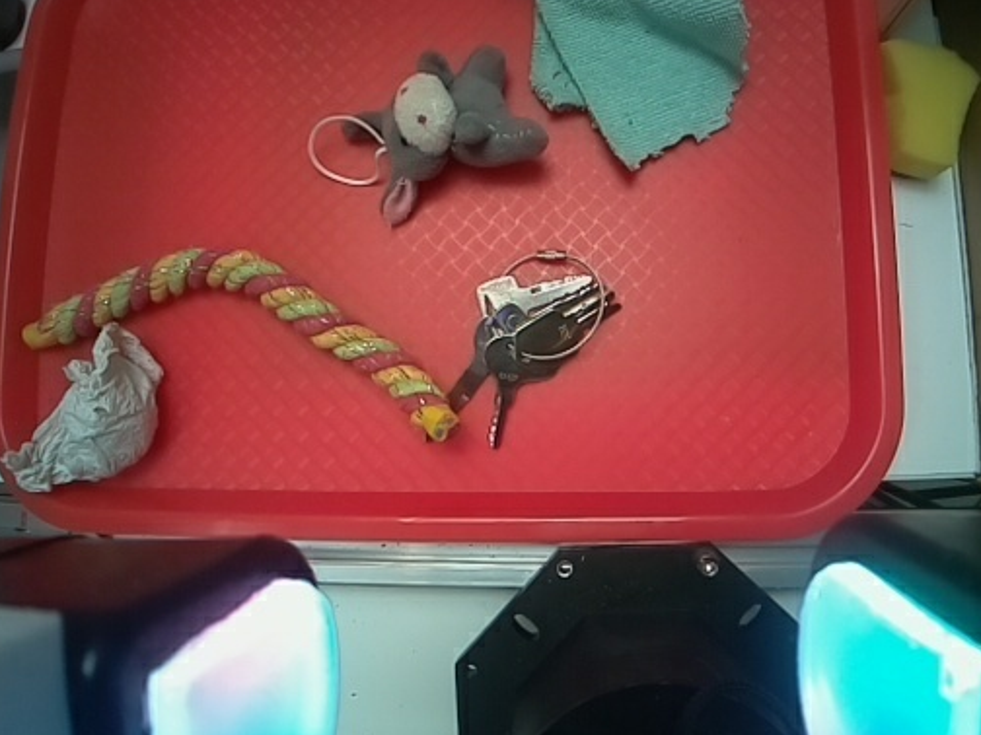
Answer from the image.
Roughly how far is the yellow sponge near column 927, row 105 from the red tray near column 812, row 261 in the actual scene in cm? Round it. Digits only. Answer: 9
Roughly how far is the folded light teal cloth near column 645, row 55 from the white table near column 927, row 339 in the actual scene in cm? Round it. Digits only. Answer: 18
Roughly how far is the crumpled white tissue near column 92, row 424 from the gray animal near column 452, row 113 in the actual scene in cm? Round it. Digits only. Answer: 21
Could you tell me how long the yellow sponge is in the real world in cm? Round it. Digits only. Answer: 6
